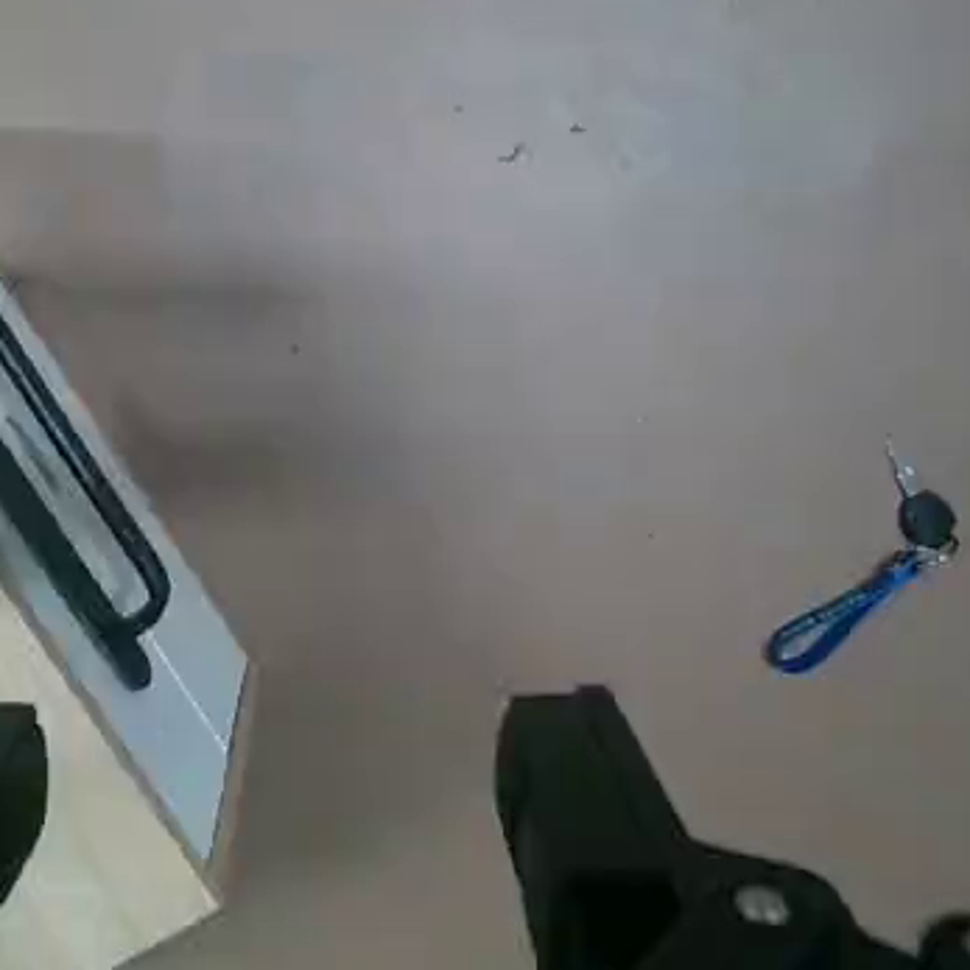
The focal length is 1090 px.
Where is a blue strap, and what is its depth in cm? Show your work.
Pixel: (792, 647)
Edge pixels: (776, 667), (908, 551)
Span in pixels = sqrt((908 - 776)^2 + (667 - 551)^2) = 176 px
True span ≈ 9.7 cm
Depth = focal length * true span / span in pixels = 1090 * 9.7 / 176 = 60.1 cm
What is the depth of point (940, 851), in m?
0.624
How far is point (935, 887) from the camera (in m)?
0.628
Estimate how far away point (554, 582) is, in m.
0.596
